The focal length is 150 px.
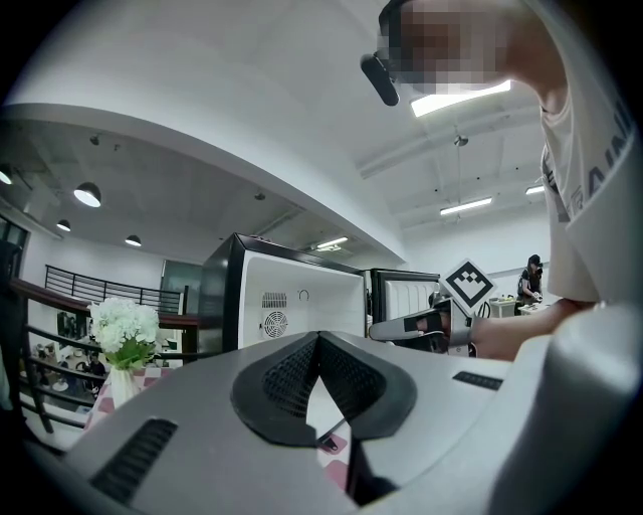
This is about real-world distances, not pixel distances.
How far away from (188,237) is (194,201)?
5.820ft

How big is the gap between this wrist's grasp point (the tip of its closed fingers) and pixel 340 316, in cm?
41.1

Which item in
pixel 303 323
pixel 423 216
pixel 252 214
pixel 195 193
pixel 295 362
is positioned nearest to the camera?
pixel 295 362

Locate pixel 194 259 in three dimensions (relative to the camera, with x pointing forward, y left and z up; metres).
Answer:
(3.857, 3.733, -0.026)

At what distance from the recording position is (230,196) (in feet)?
8.58

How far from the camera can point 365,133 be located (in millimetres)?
2026

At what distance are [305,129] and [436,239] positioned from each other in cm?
441.0

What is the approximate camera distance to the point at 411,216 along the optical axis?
3.89m

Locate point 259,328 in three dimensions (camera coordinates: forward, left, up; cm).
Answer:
(40.4, 17.0, -20.5)

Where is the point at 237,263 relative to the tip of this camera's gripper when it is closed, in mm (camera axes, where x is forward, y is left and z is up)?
(87, 120, 47)

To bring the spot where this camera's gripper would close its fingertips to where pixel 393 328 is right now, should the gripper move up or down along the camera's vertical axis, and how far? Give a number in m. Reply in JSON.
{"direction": "down", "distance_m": 0.045}

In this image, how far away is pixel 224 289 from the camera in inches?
7.11

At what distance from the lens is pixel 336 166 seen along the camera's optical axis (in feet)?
6.83

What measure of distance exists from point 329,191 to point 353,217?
1.866 feet

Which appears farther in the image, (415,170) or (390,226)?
(390,226)

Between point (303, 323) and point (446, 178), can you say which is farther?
point (446, 178)

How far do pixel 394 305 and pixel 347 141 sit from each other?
2.77 meters

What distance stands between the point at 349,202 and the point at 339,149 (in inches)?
41.07

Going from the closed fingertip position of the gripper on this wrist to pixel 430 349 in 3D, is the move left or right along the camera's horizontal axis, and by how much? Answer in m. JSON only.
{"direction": "right", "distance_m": 0.143}

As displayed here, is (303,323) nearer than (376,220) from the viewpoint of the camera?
Yes

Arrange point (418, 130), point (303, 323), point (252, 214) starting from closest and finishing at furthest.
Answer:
1. point (303, 323)
2. point (418, 130)
3. point (252, 214)

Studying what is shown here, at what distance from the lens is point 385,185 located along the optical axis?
3.03 metres

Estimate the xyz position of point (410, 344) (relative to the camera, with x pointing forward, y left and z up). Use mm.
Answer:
(177, -129, -121)

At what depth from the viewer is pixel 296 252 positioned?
282 millimetres

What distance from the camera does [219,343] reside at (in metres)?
0.17

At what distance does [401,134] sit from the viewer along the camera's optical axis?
6.329ft

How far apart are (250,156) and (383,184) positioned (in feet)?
9.43
